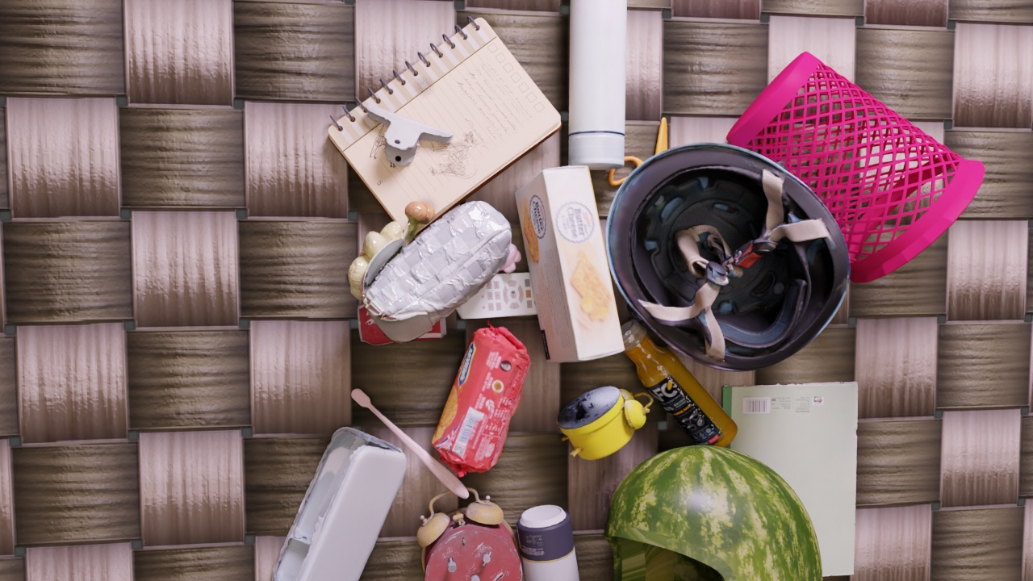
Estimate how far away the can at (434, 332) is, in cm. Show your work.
Edges: (357, 320), (446, 333)
True size ≈ 10.2 cm
Size in the image = sqrt((446 - 357)^2 + (333 - 320)^2) = 90 px
Focal length ≈ 740 px
Depth = focal length * true size / size in the image = 740 * 10.2 / 90 = 83.9 cm
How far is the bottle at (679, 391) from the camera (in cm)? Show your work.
Edges: (621, 327), (727, 446)
True size ≈ 19.3 cm
Size in the image = sqrt((727 - 621)^2 + (446 - 327)^2) = 159 px
Depth = focal length * true size / size in the image = 740 * 19.3 / 159 = 89.8 cm
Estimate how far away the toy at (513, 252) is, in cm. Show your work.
Edges: (411, 202), (521, 259)
True size ≈ 14.4 cm
Size in the image = sqrt((521 - 411)^2 + (259 - 202)^2) = 124 px
Depth = focal length * true size / size in the image = 740 * 14.4 / 124 = 85.9 cm
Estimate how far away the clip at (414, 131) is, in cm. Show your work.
Edges: (366, 109), (451, 140)
True size ≈ 10.1 cm
Size in the image = sqrt((451 - 366)^2 + (140 - 109)^2) = 90 px
Depth = focal length * true size / size in the image = 740 * 10.1 / 90 = 83.0 cm
